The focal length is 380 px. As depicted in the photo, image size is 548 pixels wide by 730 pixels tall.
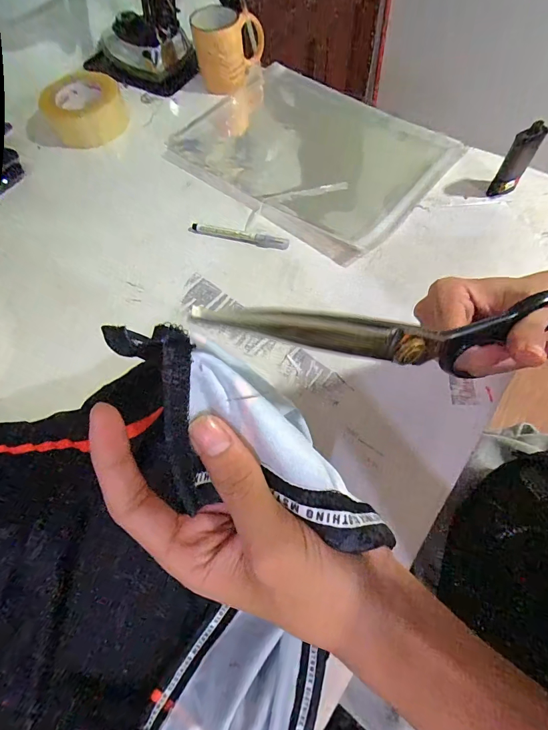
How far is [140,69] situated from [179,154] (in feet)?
0.76

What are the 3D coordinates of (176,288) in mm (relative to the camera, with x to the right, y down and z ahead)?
(-127, -100, 496)

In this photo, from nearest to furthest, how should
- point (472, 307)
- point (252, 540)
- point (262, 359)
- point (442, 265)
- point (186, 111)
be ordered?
point (252, 540), point (472, 307), point (262, 359), point (442, 265), point (186, 111)

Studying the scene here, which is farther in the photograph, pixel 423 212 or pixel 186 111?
pixel 186 111

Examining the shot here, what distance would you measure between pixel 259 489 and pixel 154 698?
278 mm

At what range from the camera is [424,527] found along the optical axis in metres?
0.36

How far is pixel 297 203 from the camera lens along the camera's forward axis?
0.53 meters

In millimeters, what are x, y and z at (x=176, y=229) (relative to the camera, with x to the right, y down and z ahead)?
(-139, -192, 538)

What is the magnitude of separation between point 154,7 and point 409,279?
0.59m

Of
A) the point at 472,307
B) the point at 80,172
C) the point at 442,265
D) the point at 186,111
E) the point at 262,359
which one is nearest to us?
the point at 472,307

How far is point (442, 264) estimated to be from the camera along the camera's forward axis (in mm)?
488

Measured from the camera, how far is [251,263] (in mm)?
505

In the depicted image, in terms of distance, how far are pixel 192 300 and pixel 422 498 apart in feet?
1.14

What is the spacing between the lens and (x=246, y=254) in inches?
20.03

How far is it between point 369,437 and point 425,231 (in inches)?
11.46

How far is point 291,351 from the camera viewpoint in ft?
1.46

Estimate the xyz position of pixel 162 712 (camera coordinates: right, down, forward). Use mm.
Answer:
(-87, 272, 296)

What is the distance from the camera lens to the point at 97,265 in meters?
0.53

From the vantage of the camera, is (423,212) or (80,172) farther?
(80,172)

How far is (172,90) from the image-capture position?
0.69 metres

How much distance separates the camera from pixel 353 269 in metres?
0.49

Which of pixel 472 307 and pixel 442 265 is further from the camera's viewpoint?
pixel 442 265

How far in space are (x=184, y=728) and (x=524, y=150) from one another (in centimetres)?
69.2
